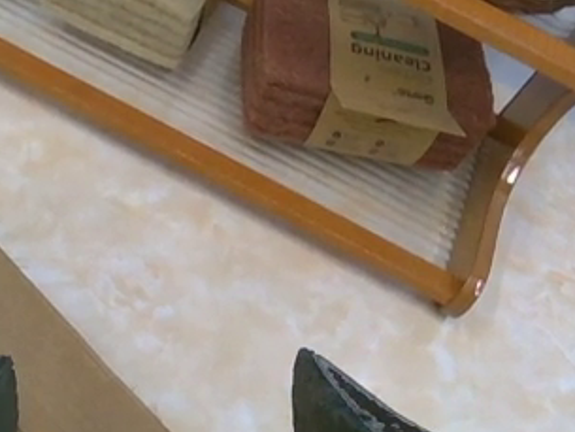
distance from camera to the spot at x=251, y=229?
45.8 cm
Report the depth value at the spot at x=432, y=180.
53.8 cm
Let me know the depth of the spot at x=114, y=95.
48.3 cm
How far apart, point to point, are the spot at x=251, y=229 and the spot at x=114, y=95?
12.9 cm
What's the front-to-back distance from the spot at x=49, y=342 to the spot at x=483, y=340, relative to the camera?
21.0 cm
